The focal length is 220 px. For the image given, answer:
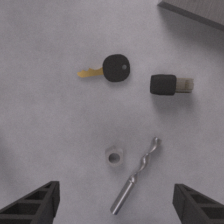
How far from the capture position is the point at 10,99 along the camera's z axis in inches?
7.31

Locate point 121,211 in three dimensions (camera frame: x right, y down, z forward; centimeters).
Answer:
(1.0, 10.1, 22.1)

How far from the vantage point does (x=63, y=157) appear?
20.3 cm

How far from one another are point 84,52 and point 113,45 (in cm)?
2.5

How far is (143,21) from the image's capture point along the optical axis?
0.579 ft

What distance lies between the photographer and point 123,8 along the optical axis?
173mm

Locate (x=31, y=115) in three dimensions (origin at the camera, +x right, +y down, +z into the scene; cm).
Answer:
(-7.2, 0.3, 19.0)

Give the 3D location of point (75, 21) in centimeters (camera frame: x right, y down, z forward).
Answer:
(-2.9, -7.3, 17.3)

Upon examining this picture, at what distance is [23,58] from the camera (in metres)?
0.178

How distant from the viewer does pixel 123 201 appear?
8.20 inches

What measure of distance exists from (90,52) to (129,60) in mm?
33

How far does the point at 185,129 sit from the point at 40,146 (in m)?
0.134

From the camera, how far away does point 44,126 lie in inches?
7.63

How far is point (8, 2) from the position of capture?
16.7cm

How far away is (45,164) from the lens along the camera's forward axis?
203 mm
